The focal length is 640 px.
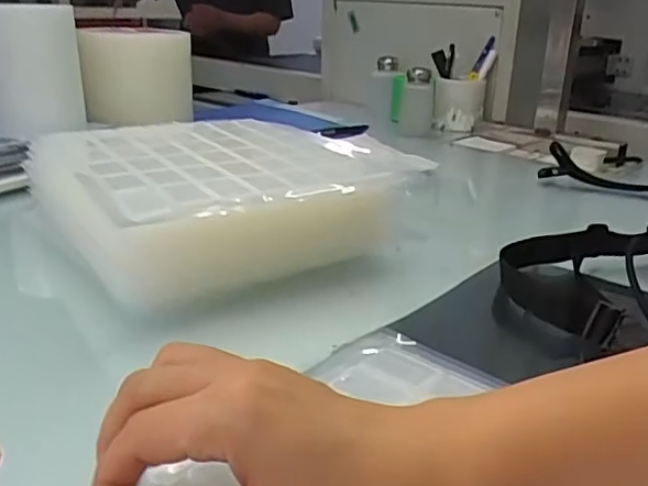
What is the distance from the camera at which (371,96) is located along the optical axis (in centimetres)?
134.6

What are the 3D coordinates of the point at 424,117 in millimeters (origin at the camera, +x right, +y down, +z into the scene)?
(187, -235, 1188)

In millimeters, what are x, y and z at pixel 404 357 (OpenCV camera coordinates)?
(48, 69, 383)

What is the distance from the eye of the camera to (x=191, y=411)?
0.225 m

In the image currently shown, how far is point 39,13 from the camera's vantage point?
79.2cm

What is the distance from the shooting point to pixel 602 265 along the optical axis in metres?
0.579

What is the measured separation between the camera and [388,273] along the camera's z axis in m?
0.577

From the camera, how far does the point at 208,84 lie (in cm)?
207.6

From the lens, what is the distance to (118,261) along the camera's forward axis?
1.356ft

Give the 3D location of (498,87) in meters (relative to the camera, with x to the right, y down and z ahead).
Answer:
(0.319, -0.284, 1.158)

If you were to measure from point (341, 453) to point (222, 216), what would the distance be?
0.243 meters

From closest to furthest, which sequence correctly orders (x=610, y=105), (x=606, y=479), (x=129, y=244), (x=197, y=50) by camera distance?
(x=606, y=479) → (x=129, y=244) → (x=610, y=105) → (x=197, y=50)

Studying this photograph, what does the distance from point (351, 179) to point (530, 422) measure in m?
0.302

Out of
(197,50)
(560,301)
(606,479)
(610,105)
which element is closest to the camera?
(606,479)

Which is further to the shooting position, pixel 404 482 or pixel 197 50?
pixel 197 50

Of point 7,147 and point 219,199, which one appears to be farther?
point 7,147

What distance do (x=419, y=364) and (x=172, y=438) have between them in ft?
0.626

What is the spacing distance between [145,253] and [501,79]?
0.912 meters

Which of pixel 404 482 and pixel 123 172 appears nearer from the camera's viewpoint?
pixel 404 482

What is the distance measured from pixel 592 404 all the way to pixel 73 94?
2.647ft

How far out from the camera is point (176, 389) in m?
0.239

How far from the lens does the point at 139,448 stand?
0.754ft

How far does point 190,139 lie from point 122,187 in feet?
0.580
